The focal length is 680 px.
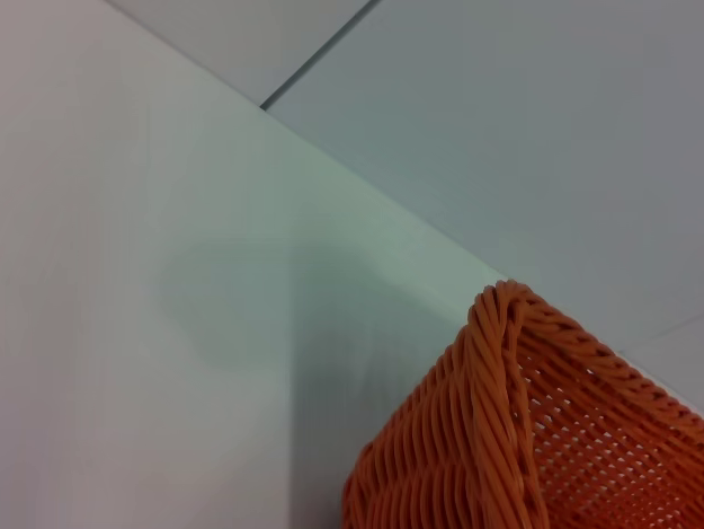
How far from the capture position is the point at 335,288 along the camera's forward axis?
0.335 meters

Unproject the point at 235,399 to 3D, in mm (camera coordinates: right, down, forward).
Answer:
(-43, 50, 253)

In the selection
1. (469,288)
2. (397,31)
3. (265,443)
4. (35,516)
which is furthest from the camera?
(469,288)

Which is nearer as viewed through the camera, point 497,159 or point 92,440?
point 92,440

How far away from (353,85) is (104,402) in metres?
0.214

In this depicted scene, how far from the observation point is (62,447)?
0.197 metres

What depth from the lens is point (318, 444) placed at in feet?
0.895

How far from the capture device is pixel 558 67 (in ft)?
1.166

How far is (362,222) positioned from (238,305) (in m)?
0.126

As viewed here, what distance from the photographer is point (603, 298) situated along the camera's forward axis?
1.725 ft

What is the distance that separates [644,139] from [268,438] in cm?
27.9

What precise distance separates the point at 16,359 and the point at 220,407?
0.072m

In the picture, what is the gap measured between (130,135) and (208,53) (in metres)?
0.079

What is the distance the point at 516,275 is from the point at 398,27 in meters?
0.227

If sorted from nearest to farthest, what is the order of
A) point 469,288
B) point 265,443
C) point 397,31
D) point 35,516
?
point 35,516, point 265,443, point 397,31, point 469,288

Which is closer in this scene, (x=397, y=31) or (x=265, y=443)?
(x=265, y=443)

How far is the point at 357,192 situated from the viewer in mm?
400

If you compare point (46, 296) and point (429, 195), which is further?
point (429, 195)

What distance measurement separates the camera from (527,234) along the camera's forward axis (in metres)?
0.462

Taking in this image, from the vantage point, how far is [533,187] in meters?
0.427

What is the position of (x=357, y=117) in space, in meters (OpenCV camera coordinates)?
(0.003, -0.080, 0.377)

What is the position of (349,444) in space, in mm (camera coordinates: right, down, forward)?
(-1, 75, 286)

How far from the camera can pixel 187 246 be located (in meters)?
0.275
